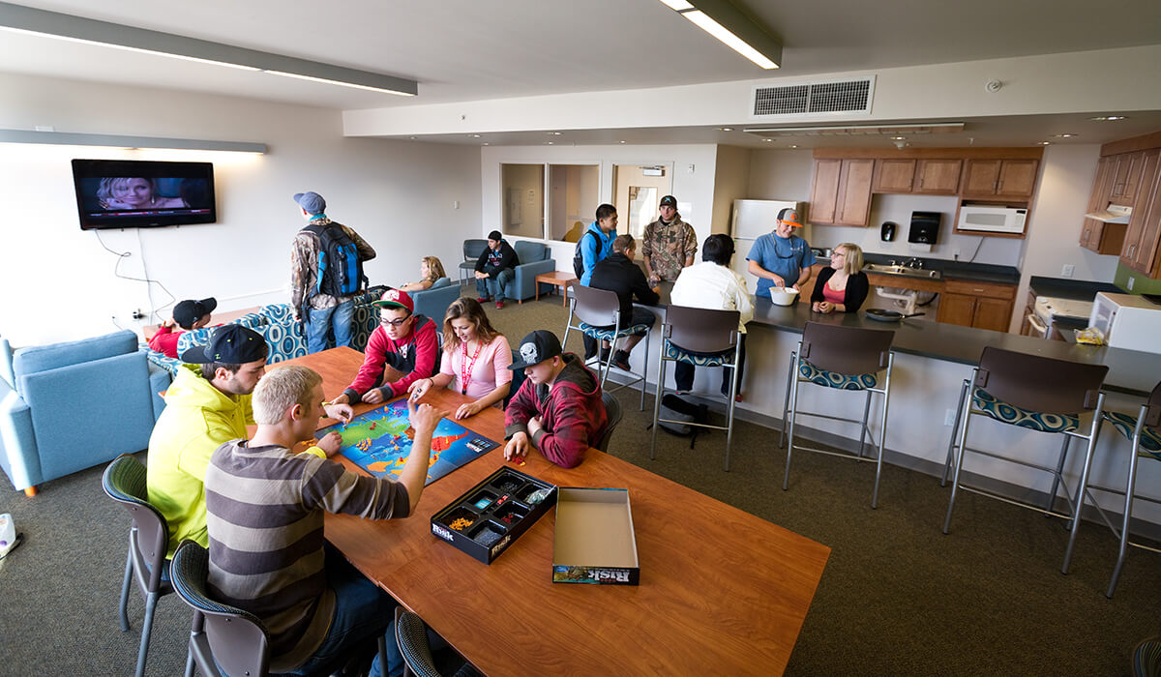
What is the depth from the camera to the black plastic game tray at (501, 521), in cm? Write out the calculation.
Opposite edges: (430, 532), (557, 487)
True span across the line of sight ≈ 41.1 cm
Span in the image = sqrt((557 - 430)^2 + (532 - 487)^2) = 135 px
Focal length ≈ 550 px
Distance from the camera = focal length * true span / span in the image = 550 * 41.1 / 135 = 167.4 cm
